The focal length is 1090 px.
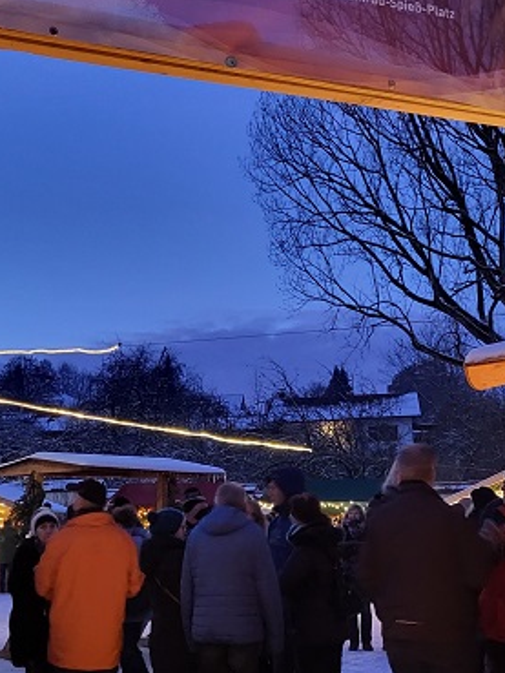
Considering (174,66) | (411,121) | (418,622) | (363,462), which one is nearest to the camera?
(174,66)

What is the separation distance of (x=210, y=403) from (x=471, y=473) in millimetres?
13289

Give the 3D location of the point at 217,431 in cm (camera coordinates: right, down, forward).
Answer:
(-155, 426, 4981)

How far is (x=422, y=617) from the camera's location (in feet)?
17.5

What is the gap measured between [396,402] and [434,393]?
4693 millimetres

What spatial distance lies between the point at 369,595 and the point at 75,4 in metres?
3.53

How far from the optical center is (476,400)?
170 feet

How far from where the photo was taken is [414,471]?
18.3 feet

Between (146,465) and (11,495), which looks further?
(11,495)

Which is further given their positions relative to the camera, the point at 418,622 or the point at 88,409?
the point at 88,409

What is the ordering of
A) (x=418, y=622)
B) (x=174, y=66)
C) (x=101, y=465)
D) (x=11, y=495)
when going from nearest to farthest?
(x=174, y=66) → (x=418, y=622) → (x=101, y=465) → (x=11, y=495)

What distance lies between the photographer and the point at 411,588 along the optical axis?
5384 millimetres

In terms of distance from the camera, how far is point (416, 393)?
6183cm

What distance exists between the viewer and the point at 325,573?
7088mm

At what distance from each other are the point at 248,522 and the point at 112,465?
1275cm

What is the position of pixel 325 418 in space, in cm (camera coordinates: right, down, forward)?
(352, 394, 5286)

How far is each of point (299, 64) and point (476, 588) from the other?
9.71ft

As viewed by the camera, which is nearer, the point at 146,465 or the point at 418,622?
the point at 418,622

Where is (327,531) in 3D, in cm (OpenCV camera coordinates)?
(48, 126, 713)

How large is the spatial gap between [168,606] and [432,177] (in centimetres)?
978

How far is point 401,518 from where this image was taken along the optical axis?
5.47 meters

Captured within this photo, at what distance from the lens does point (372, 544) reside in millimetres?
5580

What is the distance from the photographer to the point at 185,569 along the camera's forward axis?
6.60 m
